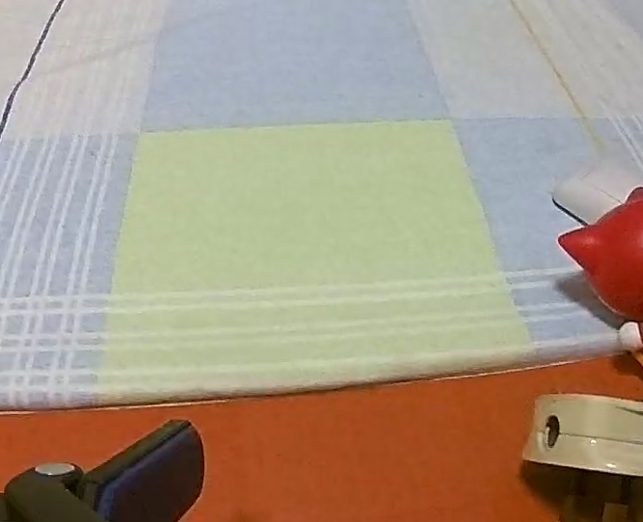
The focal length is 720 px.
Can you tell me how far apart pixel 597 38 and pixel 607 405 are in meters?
0.30

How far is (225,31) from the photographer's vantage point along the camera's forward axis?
1.277 feet

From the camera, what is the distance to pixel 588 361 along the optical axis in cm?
24.1

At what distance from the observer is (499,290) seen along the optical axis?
263 mm

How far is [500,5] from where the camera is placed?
16.79 inches

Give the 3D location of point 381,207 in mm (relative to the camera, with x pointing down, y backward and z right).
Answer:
(-22, -293, 24)

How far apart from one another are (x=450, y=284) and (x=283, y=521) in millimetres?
109

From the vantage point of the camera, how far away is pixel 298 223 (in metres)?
0.28

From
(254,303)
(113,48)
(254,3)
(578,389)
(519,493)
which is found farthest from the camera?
(254,3)

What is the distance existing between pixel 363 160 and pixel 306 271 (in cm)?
7.0

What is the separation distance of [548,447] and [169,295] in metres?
0.14

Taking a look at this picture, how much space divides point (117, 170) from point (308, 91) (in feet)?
0.34

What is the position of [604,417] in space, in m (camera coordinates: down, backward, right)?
(0.042, -0.179, 0.074)

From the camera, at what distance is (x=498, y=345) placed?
24.5 centimetres

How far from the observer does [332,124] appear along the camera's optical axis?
1.083 feet

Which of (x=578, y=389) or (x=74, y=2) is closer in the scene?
(x=578, y=389)

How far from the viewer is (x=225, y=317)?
0.25 meters

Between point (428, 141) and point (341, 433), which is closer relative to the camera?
point (341, 433)

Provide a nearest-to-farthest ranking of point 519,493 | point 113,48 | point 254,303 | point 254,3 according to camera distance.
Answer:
1. point 519,493
2. point 254,303
3. point 113,48
4. point 254,3

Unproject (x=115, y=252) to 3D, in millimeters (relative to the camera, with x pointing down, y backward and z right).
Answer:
(-3, -271, -80)

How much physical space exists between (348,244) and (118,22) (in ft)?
0.71

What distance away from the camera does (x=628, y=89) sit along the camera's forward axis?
365mm

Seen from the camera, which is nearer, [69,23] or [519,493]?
[519,493]
